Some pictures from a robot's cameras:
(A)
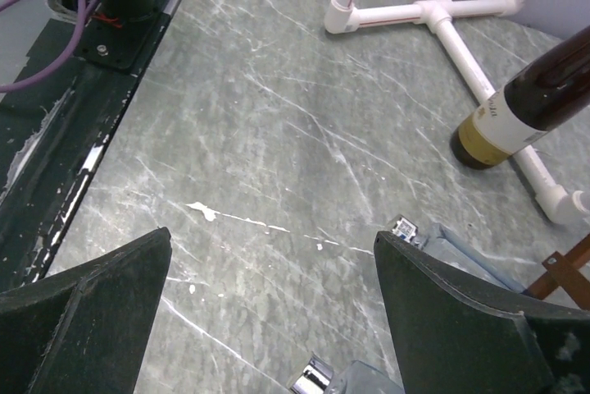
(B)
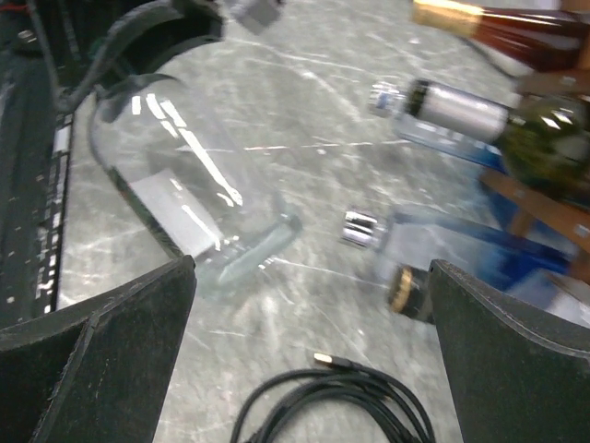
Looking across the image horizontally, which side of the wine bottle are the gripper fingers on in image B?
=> left
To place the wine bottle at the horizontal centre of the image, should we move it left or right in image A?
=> left
